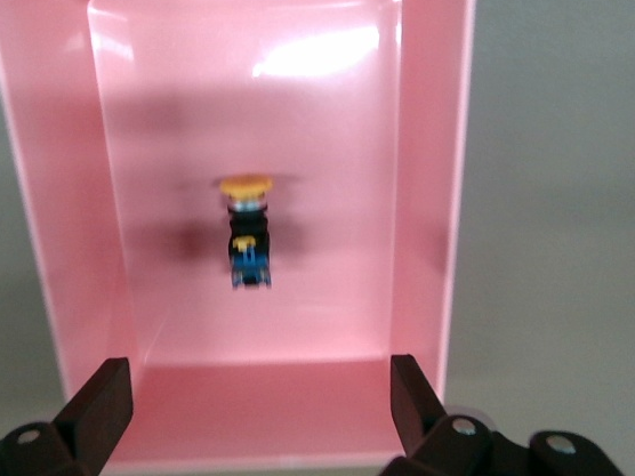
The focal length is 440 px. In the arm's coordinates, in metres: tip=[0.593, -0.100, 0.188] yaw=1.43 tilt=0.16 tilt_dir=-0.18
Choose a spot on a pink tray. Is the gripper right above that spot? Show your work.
Pink tray: at (431, 156)
Spot straight below the gripper: (275, 213)
Offset right in the image ≈ 0.099 m
Offset up in the image ≈ 0.054 m
Image right, in the arm's axes = (cos(yaw), sin(yaw)) = (cos(1.43), sin(1.43)) = (0.140, 0.990)
Image up, in the arm's axes = (-sin(yaw), cos(yaw)) = (-0.990, 0.140)
Move = offset right × image right + offset up × image up = 0.099 × (0.140, 0.990) + 0.054 × (-0.990, 0.140) = (-0.040, 0.106) m
Goal = tip + move = (0.593, -0.100) + (-0.040, 0.106) = (0.553, 0.006) m
Length of the move = √((-0.040)² + 0.106²) = 0.113 m
Lined up (within 0.02 m)? 0.113 ≥ 0.02, so no
